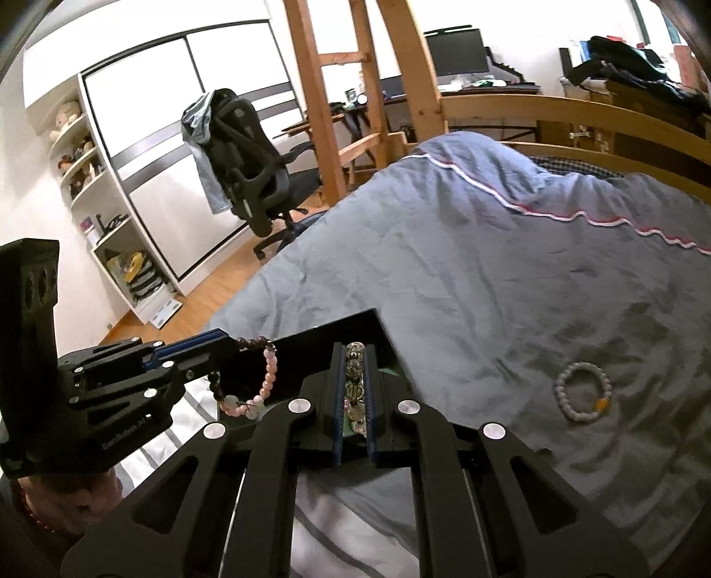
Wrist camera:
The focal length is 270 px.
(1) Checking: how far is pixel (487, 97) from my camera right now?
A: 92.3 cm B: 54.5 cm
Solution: B
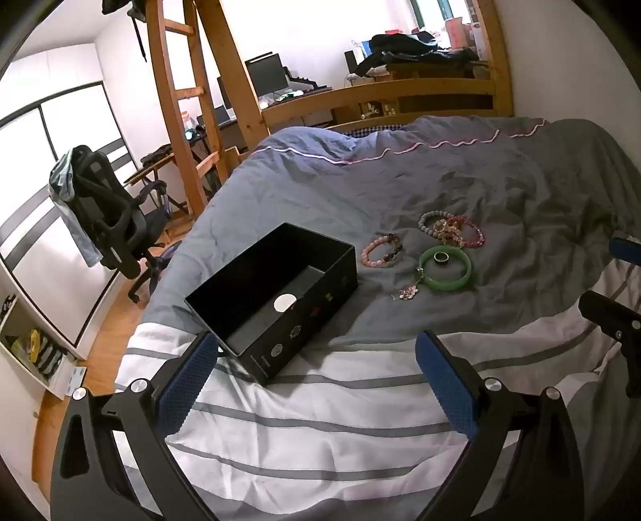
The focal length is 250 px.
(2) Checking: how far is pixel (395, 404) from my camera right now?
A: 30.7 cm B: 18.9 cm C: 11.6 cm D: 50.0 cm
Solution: B
